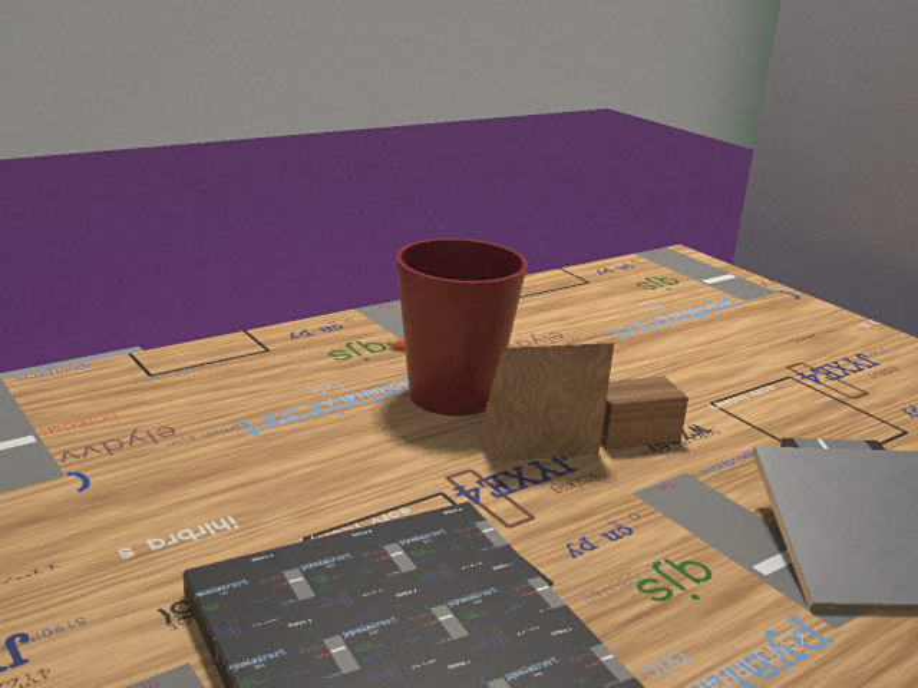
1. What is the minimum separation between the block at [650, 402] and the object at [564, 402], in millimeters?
4
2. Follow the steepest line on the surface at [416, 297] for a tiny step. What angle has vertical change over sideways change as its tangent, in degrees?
82
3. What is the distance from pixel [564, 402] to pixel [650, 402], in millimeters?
61
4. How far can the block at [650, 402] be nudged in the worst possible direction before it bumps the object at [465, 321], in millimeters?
61
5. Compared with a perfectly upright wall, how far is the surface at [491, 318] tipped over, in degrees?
8
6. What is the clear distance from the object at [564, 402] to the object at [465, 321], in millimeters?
26
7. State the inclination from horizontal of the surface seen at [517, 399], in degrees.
90
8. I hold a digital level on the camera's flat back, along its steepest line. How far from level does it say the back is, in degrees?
66
